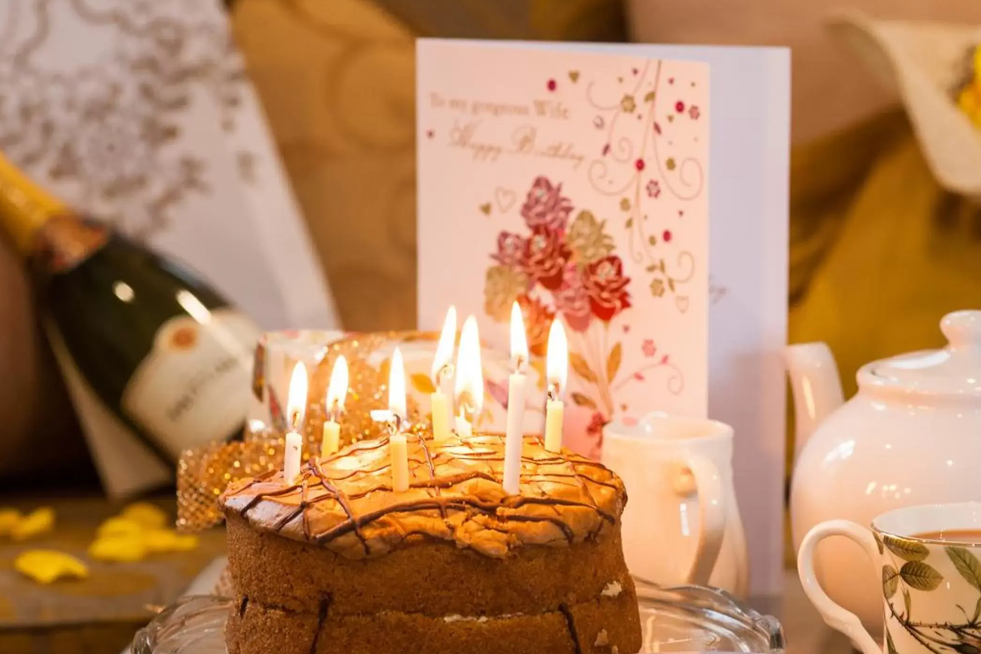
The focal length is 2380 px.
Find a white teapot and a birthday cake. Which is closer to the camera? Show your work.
White teapot: at (973, 447), depth ≈ 102.0 cm
Birthday cake: at (429, 560), depth ≈ 91.7 cm
Compare the depths: 91.7 < 102.0
Closer to the camera: birthday cake
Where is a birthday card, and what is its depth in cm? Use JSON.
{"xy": [620, 234], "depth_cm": 115.3}
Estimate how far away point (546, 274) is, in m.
1.175
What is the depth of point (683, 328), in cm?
114.1
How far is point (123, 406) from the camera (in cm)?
151.7
